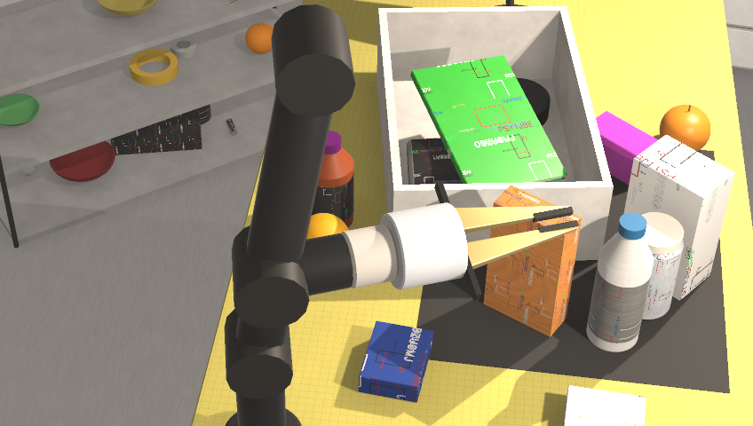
Is the point at (x=531, y=77) nearer the camera than the point at (x=504, y=265) is?
(1) Yes
(2) No
2
The point at (x=139, y=174) is further than the bottle at (x=621, y=287) by how much?
(1) 1.67 meters
(2) 0.77 meters
(3) 3.62 meters
(4) 7.84 meters
1
Between the box at (x=685, y=200) and the bottle at (x=621, y=287), what's the distance?
(1) 0.08 meters
(2) 0.13 meters
2
